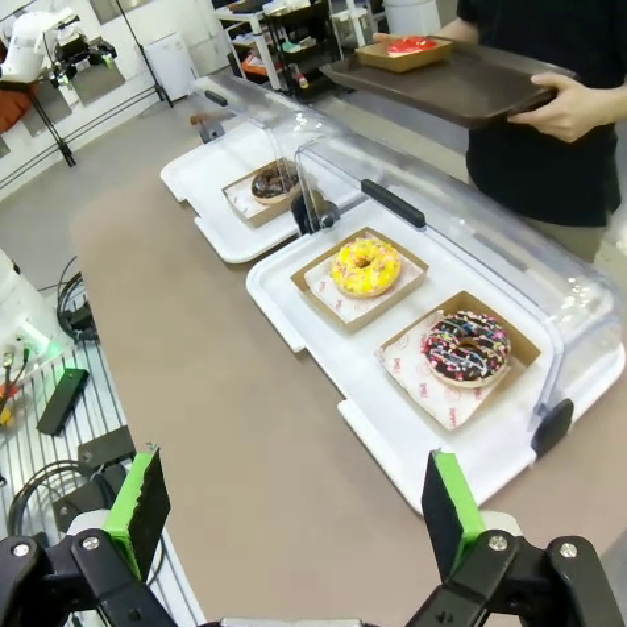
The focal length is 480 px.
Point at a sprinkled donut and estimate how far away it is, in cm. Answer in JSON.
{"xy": [466, 349], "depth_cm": 48.5}
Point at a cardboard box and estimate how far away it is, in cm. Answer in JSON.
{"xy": [398, 293], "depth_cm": 59.2}
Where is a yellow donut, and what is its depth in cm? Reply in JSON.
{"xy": [366, 264], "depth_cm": 63.7}
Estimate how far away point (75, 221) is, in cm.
107.3
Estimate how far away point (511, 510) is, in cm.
39.8
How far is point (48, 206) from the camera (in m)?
3.262
